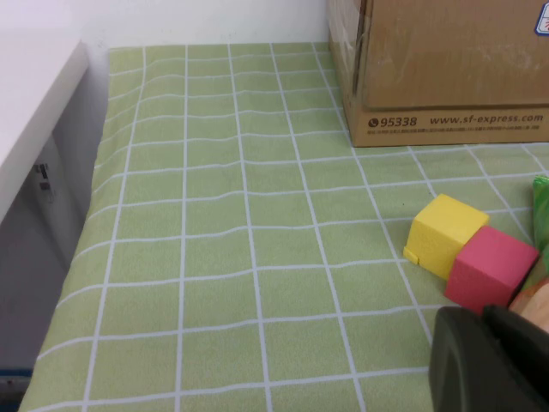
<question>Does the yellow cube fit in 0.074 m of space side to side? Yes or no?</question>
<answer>Yes</answer>
